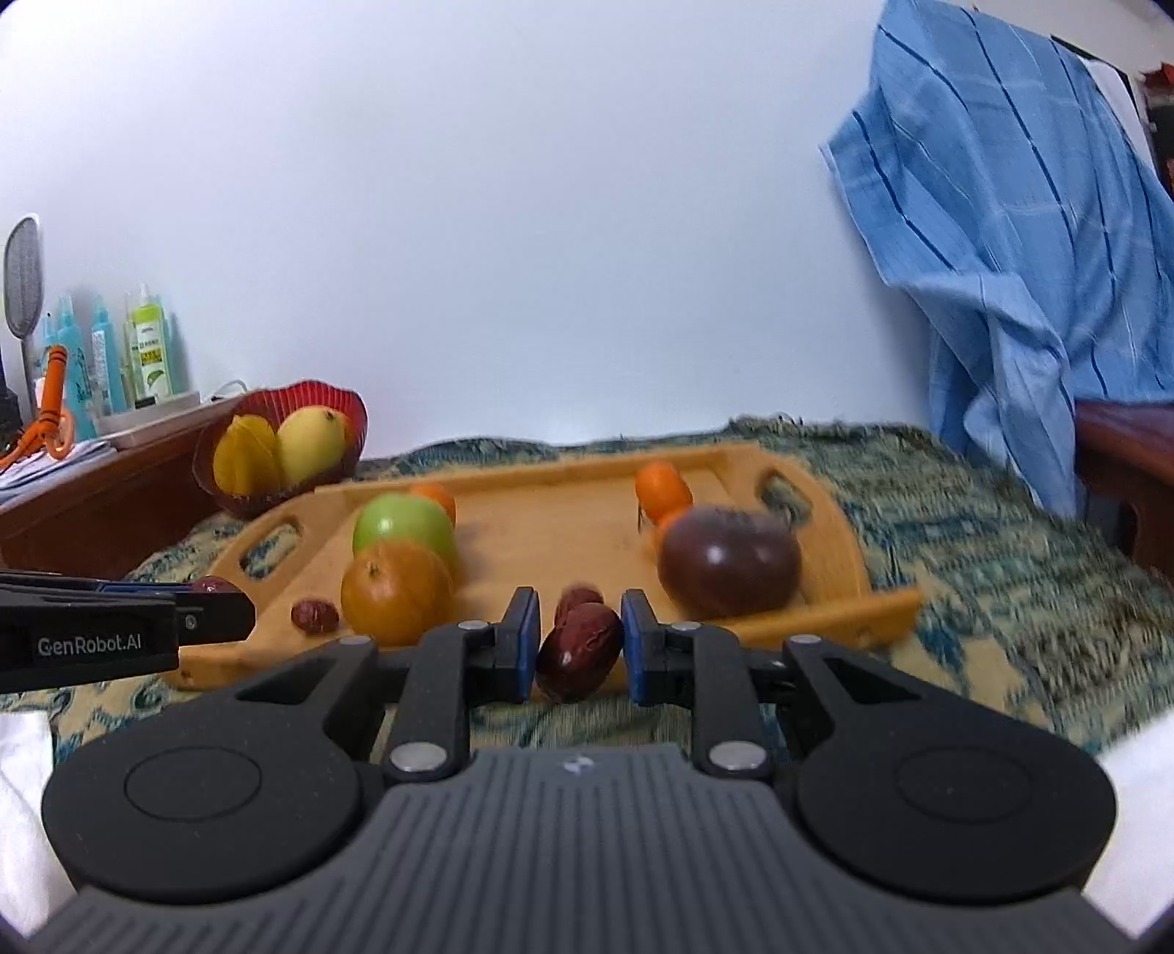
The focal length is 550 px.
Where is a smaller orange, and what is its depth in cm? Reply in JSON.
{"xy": [662, 492], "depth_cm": 33.4}
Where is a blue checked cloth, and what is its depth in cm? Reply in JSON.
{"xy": [1000, 197], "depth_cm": 45.5}
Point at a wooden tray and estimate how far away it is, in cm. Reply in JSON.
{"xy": [544, 528], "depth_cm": 37.3}
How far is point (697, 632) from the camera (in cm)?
9.9
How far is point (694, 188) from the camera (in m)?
0.66
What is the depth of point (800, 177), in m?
0.64
